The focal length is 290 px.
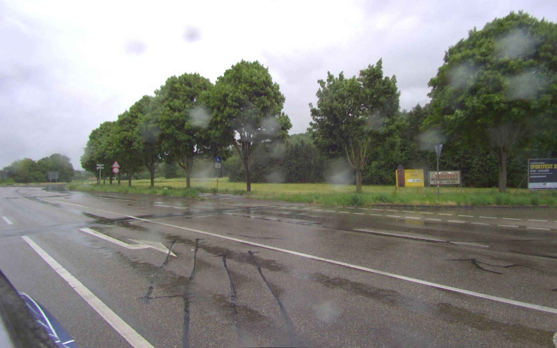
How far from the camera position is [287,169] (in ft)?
200

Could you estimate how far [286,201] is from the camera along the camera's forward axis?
58.3 feet

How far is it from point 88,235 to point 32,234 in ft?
5.14

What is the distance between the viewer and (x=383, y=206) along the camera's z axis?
14.7 m

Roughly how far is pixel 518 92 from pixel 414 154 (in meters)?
27.0

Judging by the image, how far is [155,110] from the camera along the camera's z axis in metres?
29.5

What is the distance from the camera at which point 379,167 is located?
45.5 m

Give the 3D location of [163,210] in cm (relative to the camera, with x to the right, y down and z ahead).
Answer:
(-511, 170, 1332)

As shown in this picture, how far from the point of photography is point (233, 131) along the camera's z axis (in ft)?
74.3

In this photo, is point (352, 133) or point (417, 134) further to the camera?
point (417, 134)

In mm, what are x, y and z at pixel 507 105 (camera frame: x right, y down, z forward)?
(12995, -3644, 16138)

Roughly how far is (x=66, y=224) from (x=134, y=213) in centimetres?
322

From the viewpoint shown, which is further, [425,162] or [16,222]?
[425,162]

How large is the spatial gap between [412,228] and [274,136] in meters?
12.7

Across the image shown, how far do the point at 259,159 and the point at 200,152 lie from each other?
129ft

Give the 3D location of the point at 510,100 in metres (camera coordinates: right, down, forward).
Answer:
(13.17, -3.92, 16.14)

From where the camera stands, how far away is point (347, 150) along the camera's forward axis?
20.7m

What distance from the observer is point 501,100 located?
53.1 ft

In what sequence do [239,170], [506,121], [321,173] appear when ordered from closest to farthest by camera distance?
[506,121] → [321,173] → [239,170]

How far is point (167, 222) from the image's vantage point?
30.6 ft

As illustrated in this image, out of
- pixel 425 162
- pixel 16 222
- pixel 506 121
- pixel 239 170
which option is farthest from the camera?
pixel 239 170

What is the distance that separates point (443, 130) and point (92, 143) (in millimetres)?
60991

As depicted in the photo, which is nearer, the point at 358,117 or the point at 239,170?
the point at 358,117
